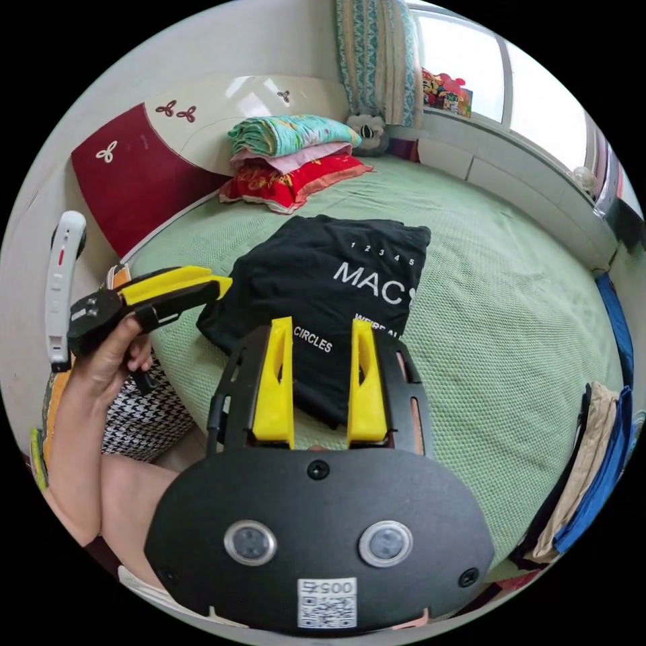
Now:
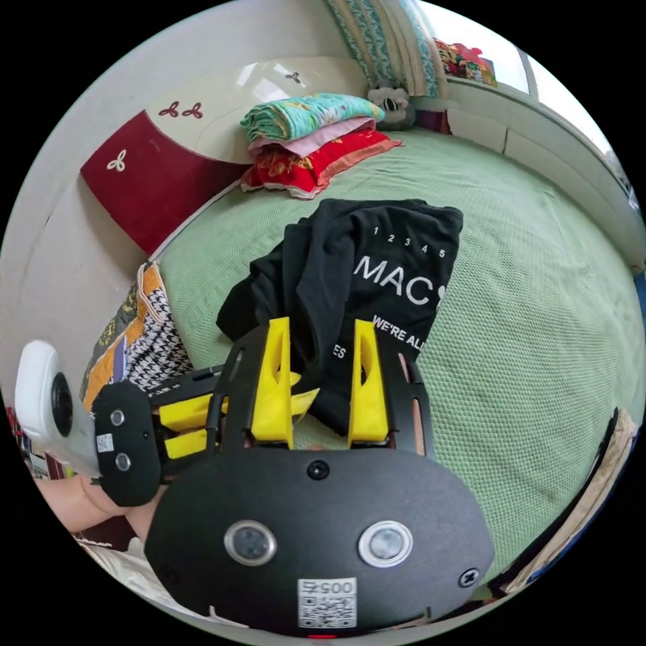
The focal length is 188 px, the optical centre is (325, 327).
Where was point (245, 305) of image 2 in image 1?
[227, 307]
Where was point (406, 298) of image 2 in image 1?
[381, 298]
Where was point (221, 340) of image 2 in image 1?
[199, 342]
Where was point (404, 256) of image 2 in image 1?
[379, 264]
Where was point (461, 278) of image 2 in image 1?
[427, 284]
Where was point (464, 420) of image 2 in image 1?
[445, 402]
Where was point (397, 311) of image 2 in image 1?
[375, 310]
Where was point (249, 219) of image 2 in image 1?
[227, 229]
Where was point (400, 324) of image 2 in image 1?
[379, 320]
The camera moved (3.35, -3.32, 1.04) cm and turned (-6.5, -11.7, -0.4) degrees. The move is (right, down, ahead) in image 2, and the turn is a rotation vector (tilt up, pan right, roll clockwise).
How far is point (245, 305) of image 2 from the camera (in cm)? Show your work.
In image 1: (227, 307)
Lens distortion: too large to triangulate
Depth ~ 28.2 cm
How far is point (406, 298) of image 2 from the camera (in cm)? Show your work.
In image 1: (381, 298)
Lens distortion: small
With the camera's turn undone = (381, 298) rotated by (6.5, 11.7, 0.4) degrees = (429, 273)
Shift in y = 273 - 298 = -25 px
Pixels from centre = 273 - 327 = -54 px
Depth = (focal length * move down - pixels from centre * move ahead) / shift = (188 * (-3.32) - (-54) * 1.04) / (-25) = (-624.16 - (-56.16)) / (-25) = -568 / (-25) = 22.7 cm
